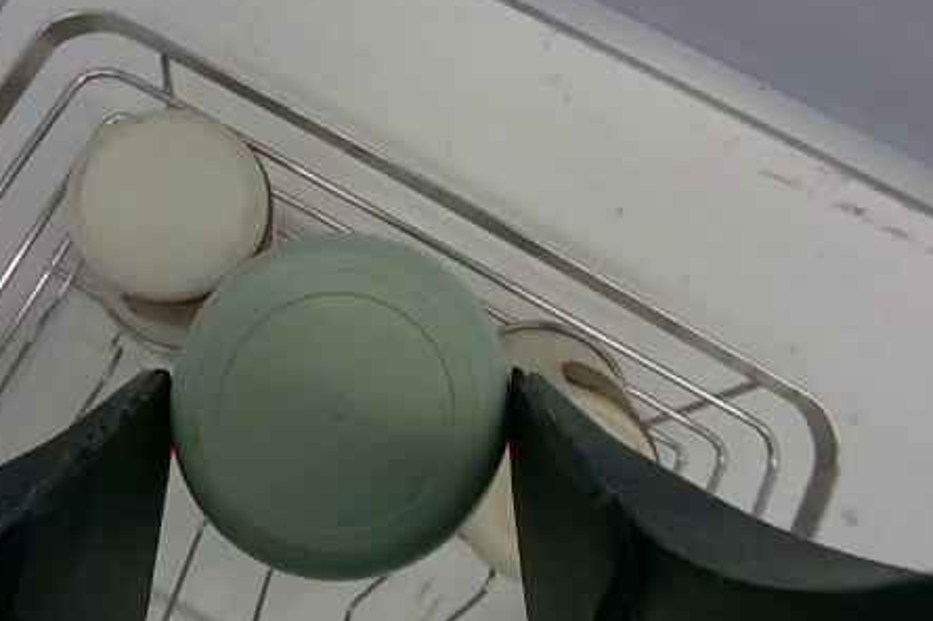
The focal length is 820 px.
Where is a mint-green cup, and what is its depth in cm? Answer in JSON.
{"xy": [340, 384], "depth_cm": 13.2}
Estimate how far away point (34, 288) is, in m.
0.363
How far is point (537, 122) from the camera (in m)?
0.404
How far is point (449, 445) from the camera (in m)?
0.132
